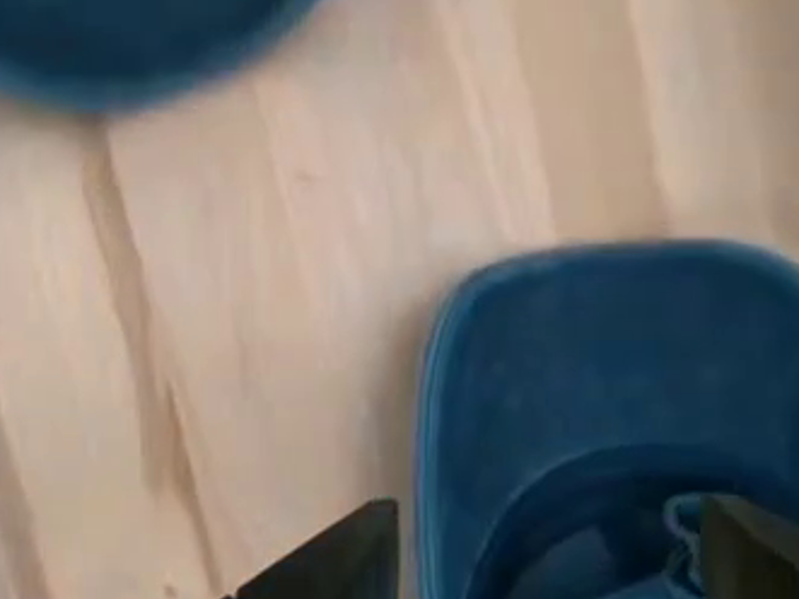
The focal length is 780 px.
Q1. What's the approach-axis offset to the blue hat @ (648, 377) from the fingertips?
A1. About 0.169 m along the axis.

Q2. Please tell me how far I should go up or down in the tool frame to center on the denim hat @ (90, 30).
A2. Shift 0.075 m up to line up.

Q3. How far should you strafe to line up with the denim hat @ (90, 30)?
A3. Should be 0.117 m left.

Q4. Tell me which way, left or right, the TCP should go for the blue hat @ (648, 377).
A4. Should be right.

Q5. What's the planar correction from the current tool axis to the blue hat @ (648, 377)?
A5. Move 0.053 m right and 0.038 m down.

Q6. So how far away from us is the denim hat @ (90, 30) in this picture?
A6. About 0.214 m from the camera.

